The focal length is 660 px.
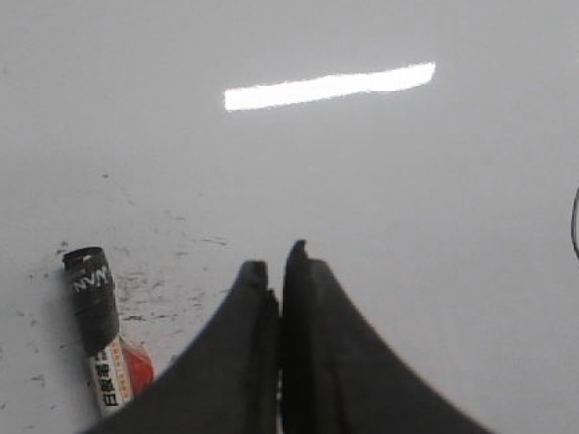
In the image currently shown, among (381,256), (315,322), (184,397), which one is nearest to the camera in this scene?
(184,397)

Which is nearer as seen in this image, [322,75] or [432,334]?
[322,75]

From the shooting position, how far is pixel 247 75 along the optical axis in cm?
33.4

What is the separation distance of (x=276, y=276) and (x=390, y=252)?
0.208 feet

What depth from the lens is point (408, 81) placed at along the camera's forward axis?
0.348m

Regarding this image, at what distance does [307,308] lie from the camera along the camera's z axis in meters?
0.099

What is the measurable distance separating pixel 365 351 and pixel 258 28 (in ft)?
0.895

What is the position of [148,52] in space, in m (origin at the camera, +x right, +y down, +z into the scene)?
(-0.071, -0.082, 0.325)

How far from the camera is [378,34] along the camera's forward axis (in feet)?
1.122

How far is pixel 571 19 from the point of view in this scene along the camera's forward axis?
14.01 inches

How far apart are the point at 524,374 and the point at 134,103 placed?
10.23 inches

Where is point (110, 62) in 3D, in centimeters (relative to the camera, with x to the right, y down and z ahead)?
(-8.9, -7.7, 32.2)

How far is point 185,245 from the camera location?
0.340 metres

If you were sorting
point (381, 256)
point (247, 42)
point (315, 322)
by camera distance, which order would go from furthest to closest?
point (381, 256)
point (247, 42)
point (315, 322)

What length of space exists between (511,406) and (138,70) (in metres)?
0.274

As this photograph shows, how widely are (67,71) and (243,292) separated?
0.250 m

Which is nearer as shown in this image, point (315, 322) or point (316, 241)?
point (315, 322)

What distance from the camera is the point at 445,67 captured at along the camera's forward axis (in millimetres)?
350

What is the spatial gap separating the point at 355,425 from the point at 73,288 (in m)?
0.265

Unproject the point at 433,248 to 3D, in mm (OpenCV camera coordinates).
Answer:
(79, 17, 363)

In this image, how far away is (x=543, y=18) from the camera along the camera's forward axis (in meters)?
0.354

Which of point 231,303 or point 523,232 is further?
point 523,232

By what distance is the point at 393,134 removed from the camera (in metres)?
0.351
